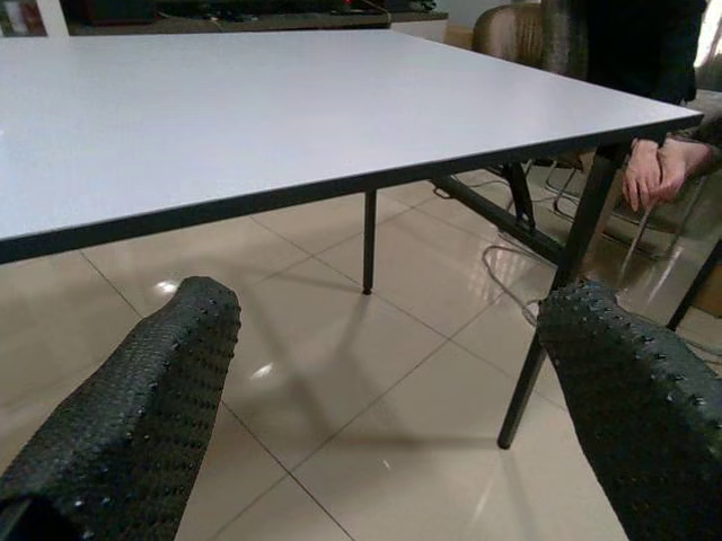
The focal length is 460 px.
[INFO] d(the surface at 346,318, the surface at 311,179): 36 inches.
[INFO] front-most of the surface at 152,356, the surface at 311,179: The surface at 152,356.
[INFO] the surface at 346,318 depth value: 48 inches.
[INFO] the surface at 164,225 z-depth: 11 inches.
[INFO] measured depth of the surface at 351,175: 13 inches.
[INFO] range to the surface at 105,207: 11 inches.
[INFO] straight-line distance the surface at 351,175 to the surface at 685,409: 11 inches.
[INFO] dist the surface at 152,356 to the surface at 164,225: 9 inches.
